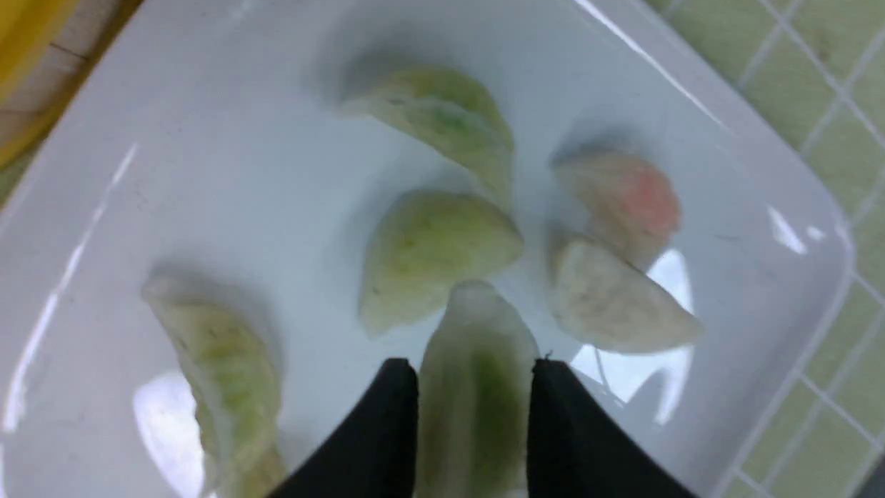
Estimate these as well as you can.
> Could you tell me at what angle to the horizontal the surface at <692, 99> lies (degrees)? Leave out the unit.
36
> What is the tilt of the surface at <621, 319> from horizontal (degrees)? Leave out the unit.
32
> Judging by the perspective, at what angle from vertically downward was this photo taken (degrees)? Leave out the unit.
18
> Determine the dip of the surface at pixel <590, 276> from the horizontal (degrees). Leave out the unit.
13
